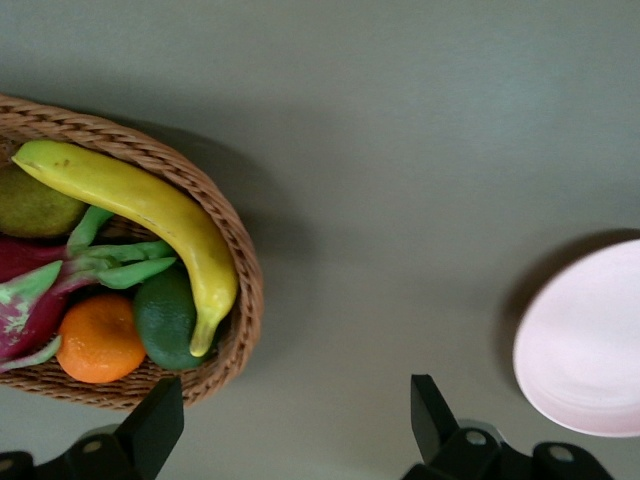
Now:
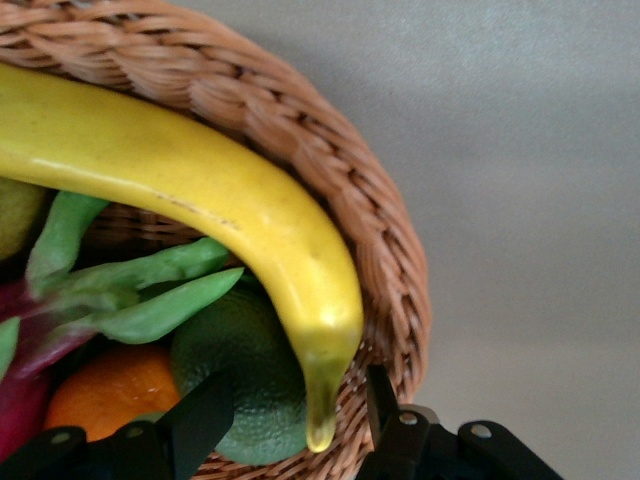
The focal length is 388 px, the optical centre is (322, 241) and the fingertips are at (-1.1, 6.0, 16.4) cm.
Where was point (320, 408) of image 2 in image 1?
[200, 333]
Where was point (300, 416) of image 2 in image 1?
[193, 339]
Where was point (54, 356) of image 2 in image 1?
[72, 287]
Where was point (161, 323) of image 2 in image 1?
[129, 279]
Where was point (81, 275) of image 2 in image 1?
[94, 248]
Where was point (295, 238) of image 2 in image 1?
[203, 245]
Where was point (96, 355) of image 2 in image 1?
[94, 295]
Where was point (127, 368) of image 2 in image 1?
[109, 304]
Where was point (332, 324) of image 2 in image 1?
[216, 292]
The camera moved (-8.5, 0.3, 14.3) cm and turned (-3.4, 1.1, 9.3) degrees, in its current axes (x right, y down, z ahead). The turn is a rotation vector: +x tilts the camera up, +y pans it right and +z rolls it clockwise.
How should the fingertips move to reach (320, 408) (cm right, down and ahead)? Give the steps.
Same point in image 1: (200, 333)
Lens distortion: small
With the camera's turn undone = (200, 333) rotated by (3.4, -1.1, -9.3) degrees = (208, 328)
Disparity in x = 208 - 320 = -112 px
Pixels from centre = 208 - 322 = -114 px
Depth = (focal length * move right - pixels from centre * move ahead) / disparity = (388 * (-8.5) - (-114) * 14.3) / (-112) = (-3298 - (-1630.2)) / (-112) = -1667.8 / (-112) = 14.9 cm
Right of the camera = (x - centre x) * depth / focal length = (320 - 322) * 14.9 / 388 = -0.1 cm
Down from the camera = (y - centre y) * depth / focal length = (408 - 241) * 14.9 / 388 = 6.4 cm
From the fingertips = (right, down, depth) - fingertips = (-0.1, 6.4, 14.9) - (-1.1, 6.0, 16.4) = (1.0, 0.4, -1.5) cm
If I closed now, would that point be between the fingertips? yes
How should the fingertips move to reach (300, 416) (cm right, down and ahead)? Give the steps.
Same point in image 1: (193, 339)
Lens distortion: small
With the camera's turn undone = (193, 339) rotated by (3.4, -1.1, -9.3) degrees = (202, 335)
Disparity in x = 202 - 300 = -98 px
Pixels from centre = 202 - 322 = -120 px
Depth = (focal length * move right - pixels from centre * move ahead) / disparity = (388 * (-8.5) - (-120) * 14.3) / (-98) = (-3298 - (-1716)) / (-98) = -1582 / (-98) = 16.1 cm
Right of the camera = (x - centre x) * depth / focal length = (300 - 322) * 16.1 / 388 = -0.9 cm
Down from the camera = (y - centre y) * depth / focal length = (416 - 241) * 16.1 / 388 = 7.3 cm
From the fingertips = (right, down, depth) - fingertips = (-0.9, 7.3, 16.1) - (-1.1, 6.0, 16.4) = (0.2, 1.3, -0.3) cm
If I closed now, would that point be between the fingertips? maybe
